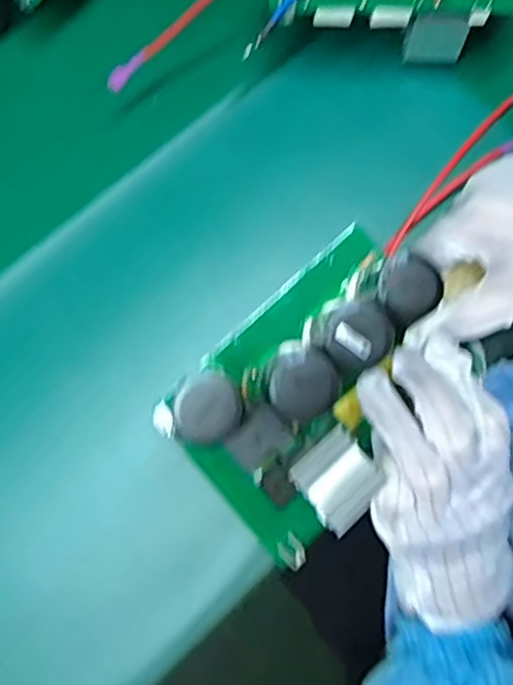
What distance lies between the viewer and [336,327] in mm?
300

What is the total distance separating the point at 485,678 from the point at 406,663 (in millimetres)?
39

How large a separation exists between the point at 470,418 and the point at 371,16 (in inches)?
9.01

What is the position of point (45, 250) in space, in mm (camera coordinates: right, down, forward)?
(-146, -65, 419)

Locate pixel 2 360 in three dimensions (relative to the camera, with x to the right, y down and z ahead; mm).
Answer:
(-168, 10, 409)

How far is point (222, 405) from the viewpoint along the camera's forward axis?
300mm

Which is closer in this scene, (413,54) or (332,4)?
(332,4)

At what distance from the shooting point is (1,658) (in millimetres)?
365

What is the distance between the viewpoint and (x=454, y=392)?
12.39 inches

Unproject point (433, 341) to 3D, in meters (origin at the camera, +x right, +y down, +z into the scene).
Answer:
(0.091, -0.003, 0.319)

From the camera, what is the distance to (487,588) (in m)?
0.365

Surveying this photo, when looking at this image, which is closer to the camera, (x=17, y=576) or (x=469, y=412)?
(x=469, y=412)

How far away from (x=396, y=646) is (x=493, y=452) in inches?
5.11

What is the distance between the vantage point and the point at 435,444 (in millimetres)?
302

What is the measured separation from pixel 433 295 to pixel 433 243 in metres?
0.031

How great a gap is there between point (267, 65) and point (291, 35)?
0.025 m

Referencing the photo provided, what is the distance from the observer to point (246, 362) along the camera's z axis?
1.157 ft

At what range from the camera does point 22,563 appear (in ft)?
1.272

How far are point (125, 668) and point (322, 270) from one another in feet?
0.820

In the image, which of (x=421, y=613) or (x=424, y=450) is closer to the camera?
(x=424, y=450)

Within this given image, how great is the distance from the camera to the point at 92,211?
42.2cm
